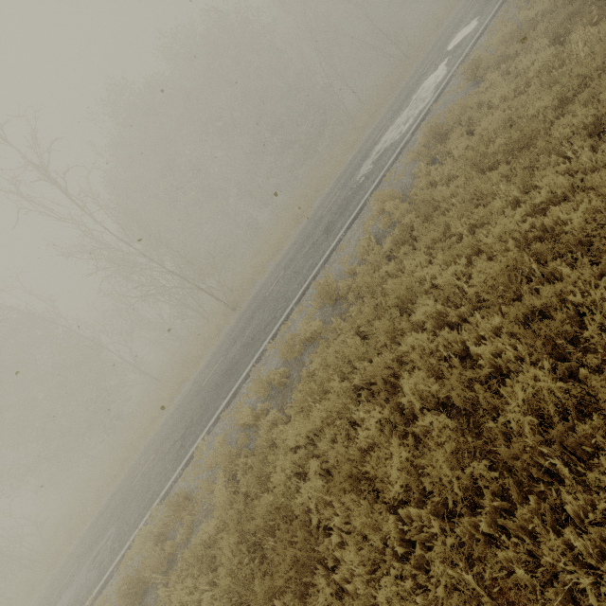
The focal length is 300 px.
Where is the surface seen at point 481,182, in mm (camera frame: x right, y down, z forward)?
(3580, -2422, 6078)

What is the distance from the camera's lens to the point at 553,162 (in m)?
4.64

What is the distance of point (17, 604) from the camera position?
16.4 m

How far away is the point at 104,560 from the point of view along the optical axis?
10.3 meters

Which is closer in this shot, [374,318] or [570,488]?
[570,488]

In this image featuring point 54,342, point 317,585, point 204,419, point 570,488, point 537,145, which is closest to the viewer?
point 570,488

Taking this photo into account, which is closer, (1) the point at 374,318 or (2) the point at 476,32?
(1) the point at 374,318

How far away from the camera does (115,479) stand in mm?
17500

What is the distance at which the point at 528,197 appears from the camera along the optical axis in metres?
5.17

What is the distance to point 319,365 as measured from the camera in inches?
272

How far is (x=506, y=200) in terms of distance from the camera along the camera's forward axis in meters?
5.63

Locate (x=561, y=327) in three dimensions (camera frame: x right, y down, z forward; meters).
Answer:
(2.67, 0.25, 3.14)

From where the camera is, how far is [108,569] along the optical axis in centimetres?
966

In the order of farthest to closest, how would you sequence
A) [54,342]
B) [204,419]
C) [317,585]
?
[54,342], [204,419], [317,585]

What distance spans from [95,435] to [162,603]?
23.6 meters

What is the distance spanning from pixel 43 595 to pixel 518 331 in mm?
22140

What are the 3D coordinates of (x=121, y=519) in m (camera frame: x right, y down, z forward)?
(-6.81, 8.12, 11.38)

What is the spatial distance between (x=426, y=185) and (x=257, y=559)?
30.0ft

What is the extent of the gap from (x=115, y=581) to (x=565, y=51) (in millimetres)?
17637

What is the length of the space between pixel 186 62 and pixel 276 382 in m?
34.4

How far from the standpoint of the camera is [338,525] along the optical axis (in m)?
4.17

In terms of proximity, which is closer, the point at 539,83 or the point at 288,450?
the point at 288,450

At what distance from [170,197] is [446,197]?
26.1 m
